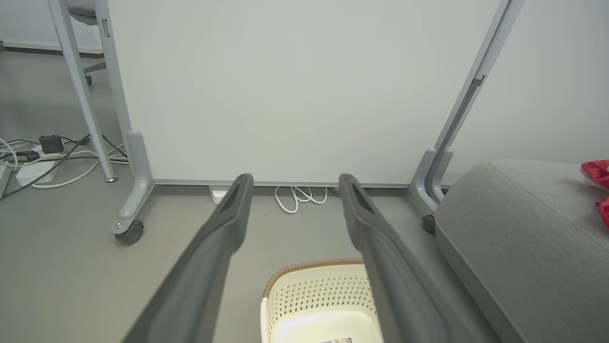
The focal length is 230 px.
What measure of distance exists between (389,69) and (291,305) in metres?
0.642

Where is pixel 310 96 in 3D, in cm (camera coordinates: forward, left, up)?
(64.9, -2.2, 18.9)

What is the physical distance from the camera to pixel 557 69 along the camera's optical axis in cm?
71.0

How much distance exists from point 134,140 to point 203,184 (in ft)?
0.743

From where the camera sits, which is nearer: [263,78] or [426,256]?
[263,78]

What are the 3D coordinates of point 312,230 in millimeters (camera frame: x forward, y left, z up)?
(734, -31, -212)

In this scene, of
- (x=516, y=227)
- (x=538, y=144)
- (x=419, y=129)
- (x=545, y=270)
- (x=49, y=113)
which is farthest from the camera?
(x=49, y=113)

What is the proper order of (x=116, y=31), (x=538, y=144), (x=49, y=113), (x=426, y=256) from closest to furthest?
(x=116, y=31) < (x=426, y=256) < (x=538, y=144) < (x=49, y=113)

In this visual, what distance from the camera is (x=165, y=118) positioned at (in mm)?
618

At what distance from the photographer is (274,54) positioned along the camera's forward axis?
0.576 metres

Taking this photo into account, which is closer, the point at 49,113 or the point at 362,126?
the point at 362,126

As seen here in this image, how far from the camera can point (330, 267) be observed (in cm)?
46.5

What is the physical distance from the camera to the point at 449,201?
634 millimetres

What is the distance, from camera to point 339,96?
664 mm

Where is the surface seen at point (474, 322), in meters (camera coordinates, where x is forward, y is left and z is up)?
(0.542, -0.420, -0.389)

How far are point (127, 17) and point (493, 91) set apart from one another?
103.1 cm

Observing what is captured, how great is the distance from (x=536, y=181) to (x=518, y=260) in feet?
0.577

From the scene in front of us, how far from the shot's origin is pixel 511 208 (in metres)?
0.467

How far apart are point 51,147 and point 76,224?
43.3 cm

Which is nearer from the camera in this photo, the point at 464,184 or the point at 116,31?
the point at 116,31

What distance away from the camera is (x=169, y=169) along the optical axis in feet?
2.301

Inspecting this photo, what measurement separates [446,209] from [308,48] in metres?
0.574

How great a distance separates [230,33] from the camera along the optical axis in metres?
0.536
